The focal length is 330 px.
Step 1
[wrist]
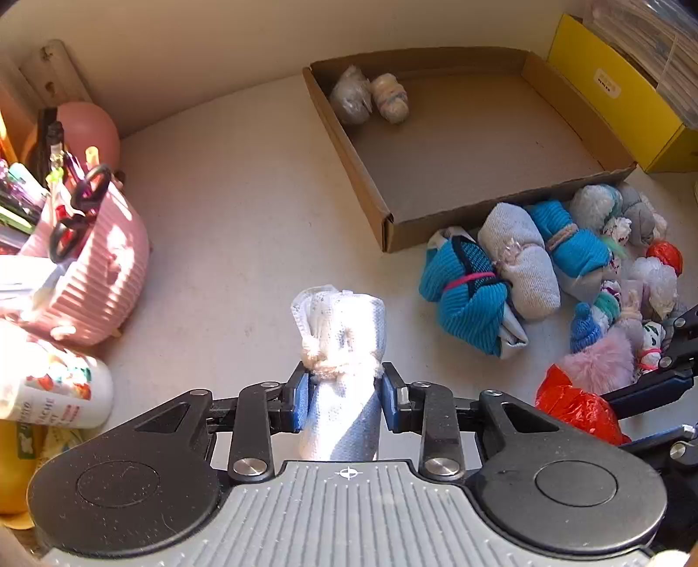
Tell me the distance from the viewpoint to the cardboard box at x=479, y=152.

That's 0.313 meters.

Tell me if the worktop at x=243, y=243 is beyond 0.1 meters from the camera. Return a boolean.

True

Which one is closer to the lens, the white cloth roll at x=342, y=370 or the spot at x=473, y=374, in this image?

The white cloth roll at x=342, y=370 is closer.

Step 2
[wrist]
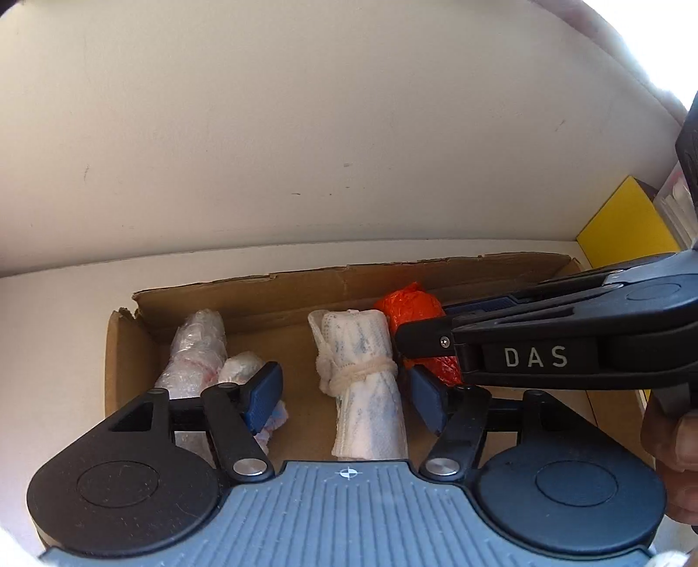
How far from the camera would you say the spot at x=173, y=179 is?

Roughly 0.197 meters.

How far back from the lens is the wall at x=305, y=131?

Looks like 0.198 meters.

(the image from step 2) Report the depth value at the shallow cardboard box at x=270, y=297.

Roughly 0.191 meters.

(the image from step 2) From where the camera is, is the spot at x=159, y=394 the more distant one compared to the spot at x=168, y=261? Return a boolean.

False

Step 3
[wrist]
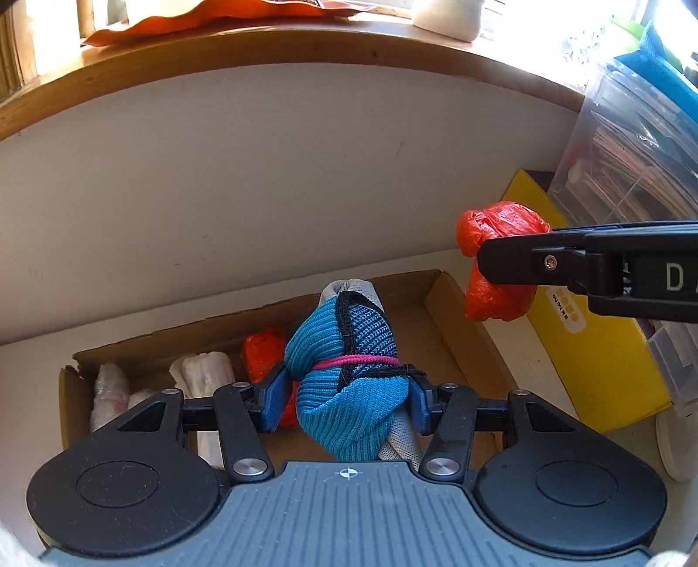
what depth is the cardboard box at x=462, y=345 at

0.270 meters or so.

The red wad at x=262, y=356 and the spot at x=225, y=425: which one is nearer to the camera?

The spot at x=225, y=425 is nearer the lens.

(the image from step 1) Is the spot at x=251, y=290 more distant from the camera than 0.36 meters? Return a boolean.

False

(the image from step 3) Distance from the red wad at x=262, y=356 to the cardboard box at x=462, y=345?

Around 0.164 meters.

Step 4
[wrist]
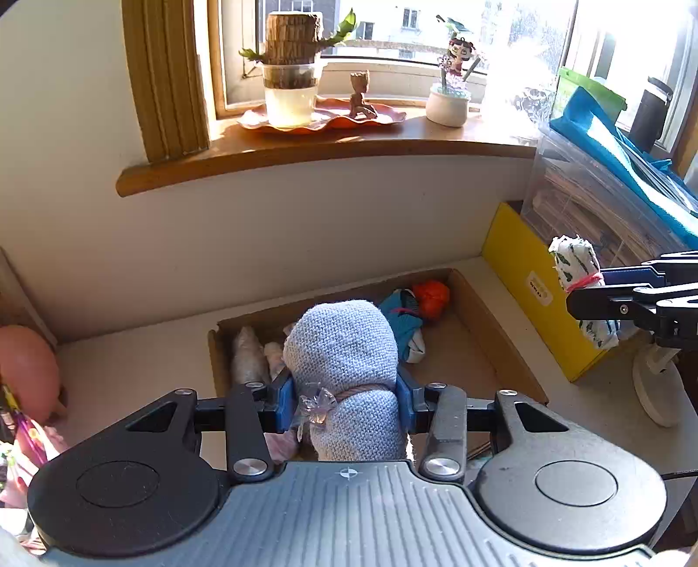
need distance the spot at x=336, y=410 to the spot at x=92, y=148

That's roughly 0.324 meters.

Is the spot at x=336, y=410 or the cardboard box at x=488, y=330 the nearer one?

The spot at x=336, y=410, I think.

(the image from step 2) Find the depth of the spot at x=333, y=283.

Roughly 0.198 meters from the viewpoint.

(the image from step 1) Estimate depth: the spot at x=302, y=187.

That's 0.302 meters.

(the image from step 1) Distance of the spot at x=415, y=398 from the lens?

The camera is 0.109 meters from the spot at x=415, y=398.

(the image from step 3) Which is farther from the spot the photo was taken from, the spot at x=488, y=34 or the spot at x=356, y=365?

The spot at x=488, y=34 is more distant.

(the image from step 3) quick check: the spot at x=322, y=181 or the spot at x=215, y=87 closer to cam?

Looks like the spot at x=215, y=87.

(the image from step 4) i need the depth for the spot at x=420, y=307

I'd say 0.416 meters.

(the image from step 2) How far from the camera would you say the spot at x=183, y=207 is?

Somewhere near 0.220 meters.

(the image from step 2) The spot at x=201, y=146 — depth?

Maybe 0.184 meters.

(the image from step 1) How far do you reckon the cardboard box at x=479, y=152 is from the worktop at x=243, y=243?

Approximately 0.257 meters.

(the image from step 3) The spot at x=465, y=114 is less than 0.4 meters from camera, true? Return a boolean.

True

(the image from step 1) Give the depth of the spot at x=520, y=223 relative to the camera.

Maybe 0.230 meters.

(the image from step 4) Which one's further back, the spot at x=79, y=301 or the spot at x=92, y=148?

Farther: the spot at x=79, y=301

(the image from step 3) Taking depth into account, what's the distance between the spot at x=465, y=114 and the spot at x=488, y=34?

Best guess: 0.099 meters.

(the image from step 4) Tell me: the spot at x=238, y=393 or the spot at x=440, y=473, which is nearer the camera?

The spot at x=440, y=473 is nearer.

